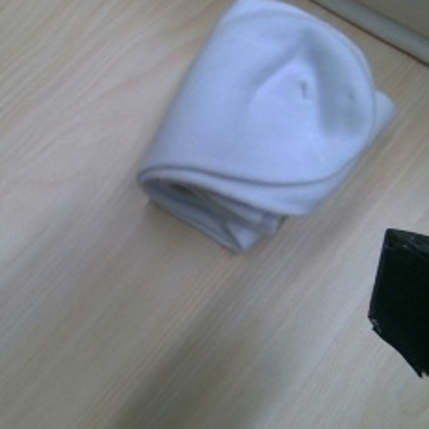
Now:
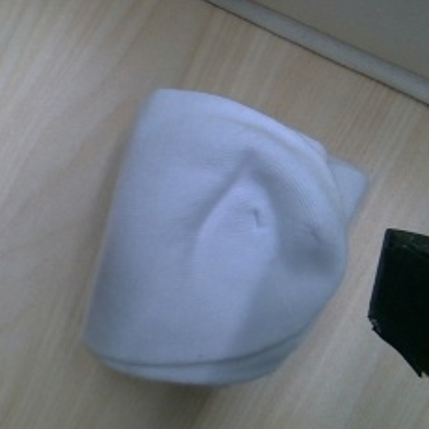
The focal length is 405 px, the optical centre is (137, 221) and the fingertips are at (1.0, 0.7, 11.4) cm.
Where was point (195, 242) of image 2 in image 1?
[254, 95]
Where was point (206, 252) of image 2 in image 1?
[261, 109]
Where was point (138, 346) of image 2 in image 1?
[194, 153]
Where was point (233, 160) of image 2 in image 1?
[293, 36]
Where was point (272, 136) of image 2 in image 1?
[324, 27]
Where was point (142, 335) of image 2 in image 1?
[198, 145]
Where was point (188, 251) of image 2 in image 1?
[248, 100]
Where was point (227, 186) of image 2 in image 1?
[285, 60]
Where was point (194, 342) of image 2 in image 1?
[239, 162]
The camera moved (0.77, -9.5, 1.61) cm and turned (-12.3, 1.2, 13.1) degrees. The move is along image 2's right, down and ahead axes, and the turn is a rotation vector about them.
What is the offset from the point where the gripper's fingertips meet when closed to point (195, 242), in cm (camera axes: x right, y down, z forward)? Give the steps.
In image 1: (254, 95)
Lens distortion: small
With the camera's turn undone = (254, 95) rotated by (12.3, -1.2, -13.1) degrees = (211, -33)
Disparity in y = -33 − 242 = -275 px
Pixels from centre = -33 − 221 = -254 px
Depth = (focal length × move down − pixels from centre × move ahead) / disparity = (405 × (-9.5) − (-254) × 1.61) / (-275) = (-3847.5 − (-408.94)) / (-275) = -3438.56 / (-275) = 12.5 cm
Right of the camera = (x − centre x) × depth / focal length = (195 − 137) × 12.5 / 405 = 1.8 cm
Down from the camera = (y − centre y) × depth / focal length = (242 − 221) × 12.5 / 405 = 0.6 cm
From the fingertips = (right, down, depth) − fingertips = (1.8, 0.6, 12.5) − (1.0, 0.7, 11.4) = (0.8, -0.1, 1.1) cm
Is that point where the fingertips would close? maybe
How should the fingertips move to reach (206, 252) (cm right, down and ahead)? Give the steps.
In image 1: (261, 109)
Lens distortion: small
With the camera's turn undone = (261, 109) rotated by (12.3, -1.2, -13.1) degrees = (222, -18)
Disparity in y = -18 − 252 = -270 px
Pixels from centre = -18 − 221 = -239 px
Depth = (focal length × move down − pixels from centre × move ahead) / disparity = (405 × (-9.5) − (-239) × 1.61) / (-270) = (-3847.5 − (-384.79)) / (-270) = -3462.71 / (-270) = 12.8 cm
Right of the camera = (x − centre x) × depth / focal length = (206 − 137) × 12.8 / 405 = 2.2 cm
Down from the camera = (y − centre y) × depth / focal length = (252 − 221) × 12.8 / 405 = 1.0 cm
From the fingertips = (right, down, depth) − fingertips = (2.2, 1.0, 12.8) − (1.0, 0.7, 11.4) = (1.2, 0.3, 1.4) cm
Is that point where the fingertips would close? maybe
